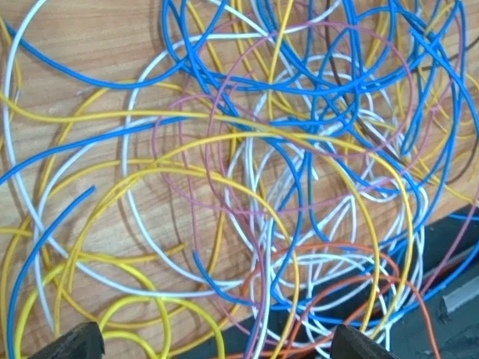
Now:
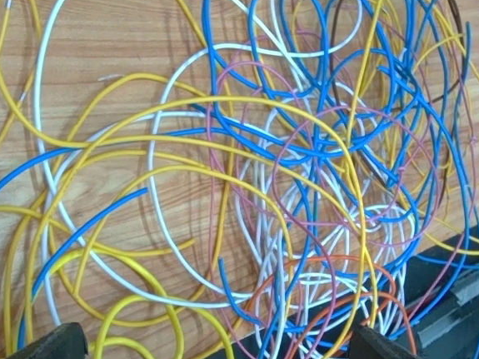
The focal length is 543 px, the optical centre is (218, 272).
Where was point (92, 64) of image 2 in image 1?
[69, 80]
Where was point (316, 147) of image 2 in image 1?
[311, 126]
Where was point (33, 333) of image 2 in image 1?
[30, 335]
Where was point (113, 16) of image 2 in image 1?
[86, 28]
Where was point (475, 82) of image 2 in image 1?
out of view
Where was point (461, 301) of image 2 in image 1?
out of view
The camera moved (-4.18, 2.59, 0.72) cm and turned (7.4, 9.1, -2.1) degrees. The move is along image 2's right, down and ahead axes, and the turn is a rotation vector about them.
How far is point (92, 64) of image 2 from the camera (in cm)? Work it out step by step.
In image 1: (69, 80)
Lens distortion: small
Corrected for the turn = (69, 80) rotated by (-7.4, -9.1, 2.1) degrees = (-15, 141)
Parallax in x = -15 - 92 = -107 px
Pixels from centre = -15 - 218 = -233 px
Depth = (focal length × move right - pixels from centre × move ahead) / parallax = (543 × (-4.18) - (-233) × 0.72) / (-107) = (-2269.74 - (-167.76)) / (-107) = -2101.98 / (-107) = 19.6 cm
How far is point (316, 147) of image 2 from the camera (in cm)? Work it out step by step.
In image 1: (311, 126)
Lens distortion: small
Corrected for the turn = (311, 126) rotated by (-7.4, -9.1, 2.1) degrees = (226, 203)
Parallax in x = 226 - 316 = -90 px
Pixels from centre = 226 - 218 = 8 px
Depth = (focal length × move right - pixels from centre × move ahead) / parallax = (543 × (-4.18) - 8 × 0.72) / (-90) = (-2269.74 - 5.76) / (-90) = -2275.5 / (-90) = 25.3 cm
